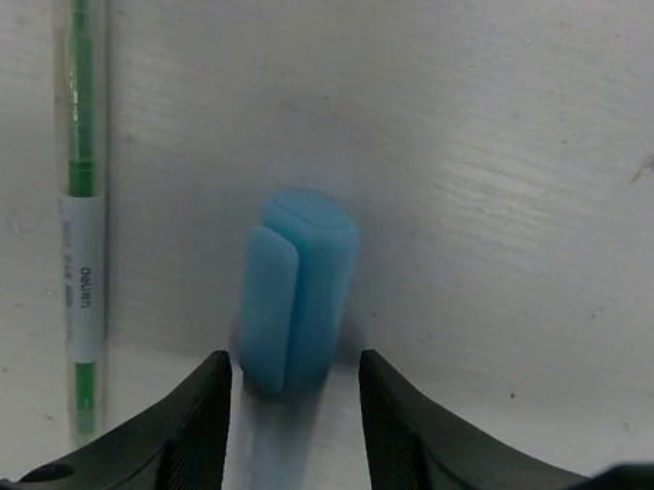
What's the distance between the thin green pen at pixel x=81, y=187 and pixel x=274, y=479?
1) 5.7 centimetres 2) 10.2 centimetres
Answer: 2) 10.2 centimetres
Let me know the depth of pixel x=147, y=138.
1) 1.4 centimetres 2) 12.1 centimetres 3) 2.8 centimetres 4) 5.8 centimetres
Answer: 2) 12.1 centimetres
Compute the depth of the thin green pen at pixel x=81, y=187 in camera coordinates.
1) 26.2 centimetres 2) 5.7 centimetres 3) 12.2 centimetres
Answer: 3) 12.2 centimetres
Which object lies further away from the lens, the light-blue short stick at pixel x=297, y=290 or pixel x=170, y=6?
1) the light-blue short stick at pixel x=297, y=290 2) pixel x=170, y=6
Answer: 1) the light-blue short stick at pixel x=297, y=290
